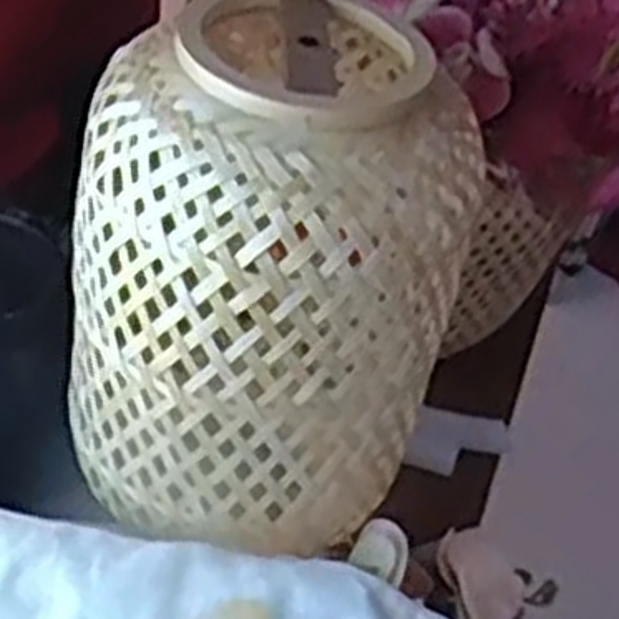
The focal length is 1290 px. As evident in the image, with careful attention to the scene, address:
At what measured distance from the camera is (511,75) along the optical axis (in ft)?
2.65

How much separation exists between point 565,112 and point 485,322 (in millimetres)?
159

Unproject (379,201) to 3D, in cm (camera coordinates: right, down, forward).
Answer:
(3.0, -4.7, 57.4)

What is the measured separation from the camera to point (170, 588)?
2.067 ft

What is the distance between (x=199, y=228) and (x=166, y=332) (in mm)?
63

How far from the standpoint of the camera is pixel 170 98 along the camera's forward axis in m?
0.58

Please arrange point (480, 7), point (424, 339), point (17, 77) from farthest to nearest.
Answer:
point (17, 77)
point (480, 7)
point (424, 339)

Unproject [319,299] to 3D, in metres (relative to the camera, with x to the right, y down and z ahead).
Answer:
(0.004, -0.004, 0.585)

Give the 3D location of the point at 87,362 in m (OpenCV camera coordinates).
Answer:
(-0.118, 0.028, 0.678)

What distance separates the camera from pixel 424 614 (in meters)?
0.63

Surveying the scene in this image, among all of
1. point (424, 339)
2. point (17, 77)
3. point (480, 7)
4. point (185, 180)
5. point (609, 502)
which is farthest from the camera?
point (609, 502)

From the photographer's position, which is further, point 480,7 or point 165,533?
point 480,7

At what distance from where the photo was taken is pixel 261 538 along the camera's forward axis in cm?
68.4

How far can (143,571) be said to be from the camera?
0.63m

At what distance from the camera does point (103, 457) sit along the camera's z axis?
27.20 inches

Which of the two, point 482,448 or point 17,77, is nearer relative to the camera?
point 482,448

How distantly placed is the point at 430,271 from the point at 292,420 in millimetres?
101

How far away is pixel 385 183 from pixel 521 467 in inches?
71.20

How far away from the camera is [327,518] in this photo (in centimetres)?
69.6

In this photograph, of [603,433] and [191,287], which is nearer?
[191,287]

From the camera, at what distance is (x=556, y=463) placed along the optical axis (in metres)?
2.31

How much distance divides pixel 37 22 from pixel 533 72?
562 mm

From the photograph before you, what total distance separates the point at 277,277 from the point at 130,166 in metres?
0.09
